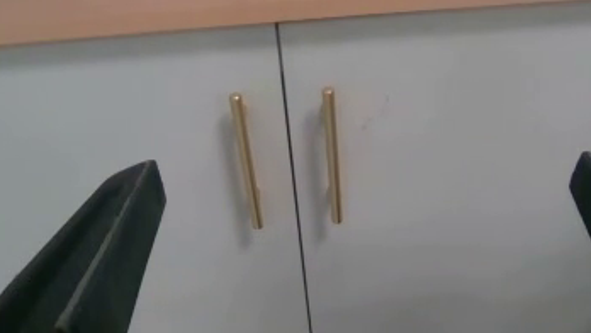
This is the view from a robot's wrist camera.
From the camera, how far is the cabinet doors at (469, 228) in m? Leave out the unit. 0.572
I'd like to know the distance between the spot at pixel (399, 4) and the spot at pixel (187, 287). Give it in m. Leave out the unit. 0.367
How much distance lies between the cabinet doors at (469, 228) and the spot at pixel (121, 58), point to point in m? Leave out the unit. 0.372
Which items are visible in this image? Two white cabinet doors, two gold bar handles, a wood-coloured edge and dark gripper fingers are visible.
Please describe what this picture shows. The picture shows a close view of a white double-door cabinet with gold bar handles beneath a wood-coloured edge, with dark gripper fingers at the sides of the frame.
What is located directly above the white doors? A wood-coloured edge
